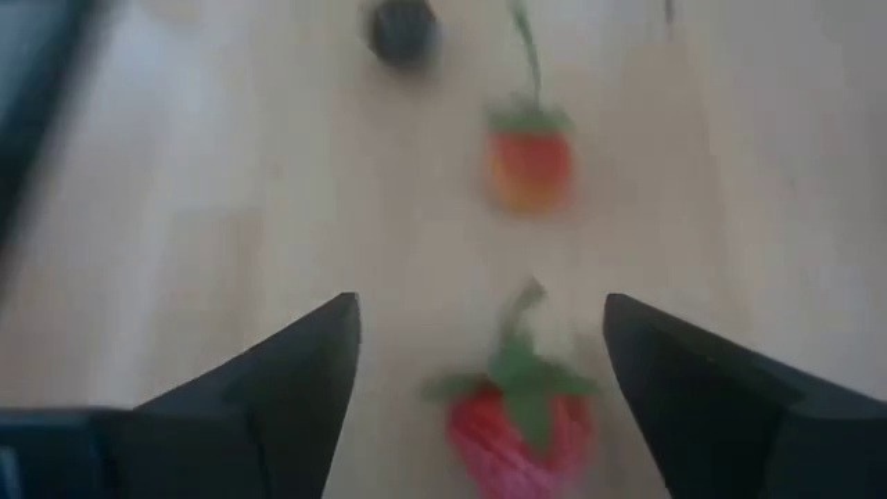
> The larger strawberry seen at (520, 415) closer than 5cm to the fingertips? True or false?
true
